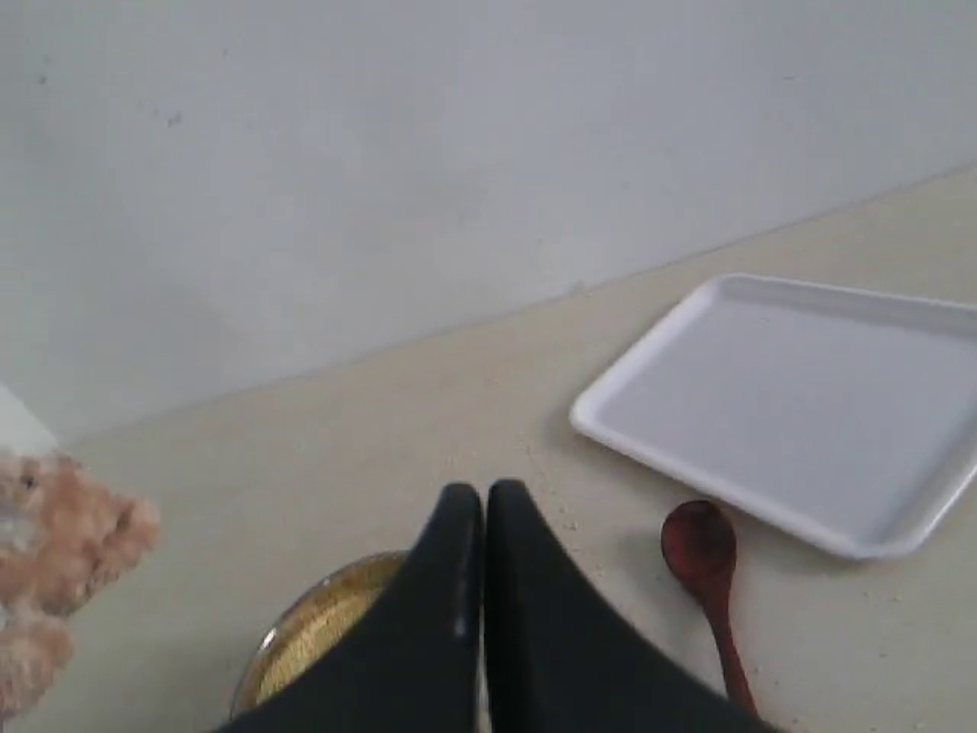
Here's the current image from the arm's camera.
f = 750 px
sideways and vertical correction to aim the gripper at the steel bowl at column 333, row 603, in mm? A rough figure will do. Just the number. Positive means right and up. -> [-88, -238]
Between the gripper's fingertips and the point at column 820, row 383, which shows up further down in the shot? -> the gripper's fingertips
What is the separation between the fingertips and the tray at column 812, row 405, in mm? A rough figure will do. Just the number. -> 410
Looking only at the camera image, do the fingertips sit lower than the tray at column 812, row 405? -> yes
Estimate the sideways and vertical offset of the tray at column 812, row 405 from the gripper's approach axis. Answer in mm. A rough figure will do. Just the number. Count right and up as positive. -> [+209, -135]
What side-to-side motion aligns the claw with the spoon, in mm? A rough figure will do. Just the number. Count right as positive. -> +119
